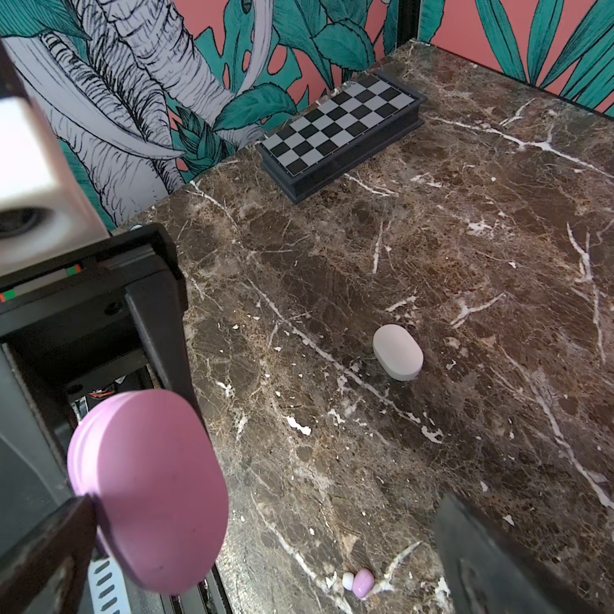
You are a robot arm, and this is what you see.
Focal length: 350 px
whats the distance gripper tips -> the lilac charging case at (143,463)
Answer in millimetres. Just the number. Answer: 38
